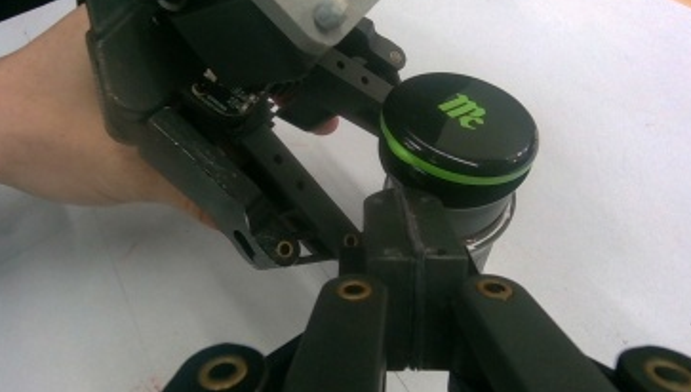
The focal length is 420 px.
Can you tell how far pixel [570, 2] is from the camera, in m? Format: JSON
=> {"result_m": 0.286}
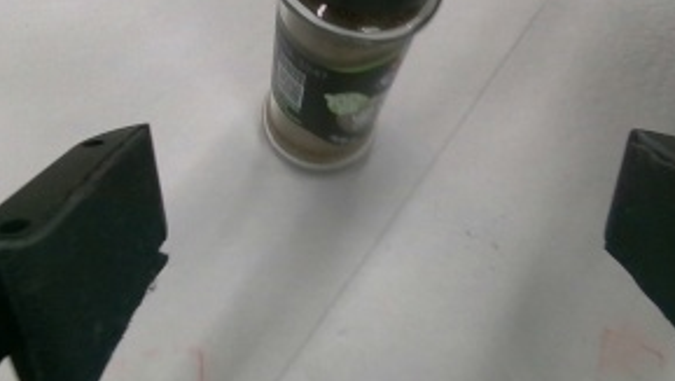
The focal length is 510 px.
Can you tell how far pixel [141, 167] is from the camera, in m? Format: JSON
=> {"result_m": 0.084}
